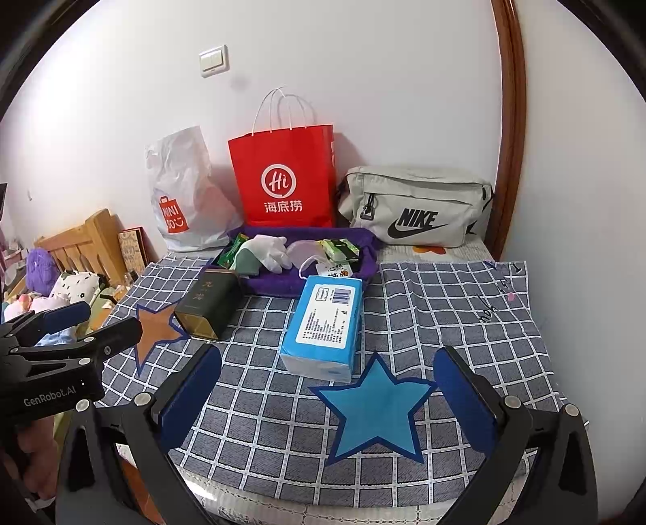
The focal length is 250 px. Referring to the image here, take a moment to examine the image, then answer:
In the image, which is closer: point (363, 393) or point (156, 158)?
point (363, 393)

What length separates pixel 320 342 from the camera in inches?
11.91

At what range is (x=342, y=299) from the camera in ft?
1.188

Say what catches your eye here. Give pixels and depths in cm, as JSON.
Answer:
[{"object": "purple fabric tray", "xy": [282, 285], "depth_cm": 43.7}, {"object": "blue tissue pack", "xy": [325, 323], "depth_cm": 32.6}, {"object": "blue star", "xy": [374, 408], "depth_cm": 26.8}, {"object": "dark tea tin", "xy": [210, 303], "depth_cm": 36.8}, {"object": "white glove", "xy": [270, 248], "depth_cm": 49.1}]

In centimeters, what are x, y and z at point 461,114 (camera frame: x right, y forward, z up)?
(36.2, 50.2, 39.8)

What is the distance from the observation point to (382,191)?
0.535 metres

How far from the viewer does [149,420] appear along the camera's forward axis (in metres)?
0.053

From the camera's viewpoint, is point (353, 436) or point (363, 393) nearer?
point (353, 436)

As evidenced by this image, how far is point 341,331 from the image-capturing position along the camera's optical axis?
12.34 inches

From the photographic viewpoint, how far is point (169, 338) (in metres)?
0.383

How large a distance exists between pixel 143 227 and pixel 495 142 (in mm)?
1272

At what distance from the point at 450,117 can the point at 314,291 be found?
22.38 inches

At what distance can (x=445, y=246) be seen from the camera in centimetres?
56.0

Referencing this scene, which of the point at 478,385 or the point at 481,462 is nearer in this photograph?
the point at 478,385

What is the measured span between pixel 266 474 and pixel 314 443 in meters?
0.071

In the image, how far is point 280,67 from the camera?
0.496m

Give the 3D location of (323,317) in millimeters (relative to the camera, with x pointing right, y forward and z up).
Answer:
(0, 335, -75)

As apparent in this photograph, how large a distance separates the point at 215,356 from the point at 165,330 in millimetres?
404
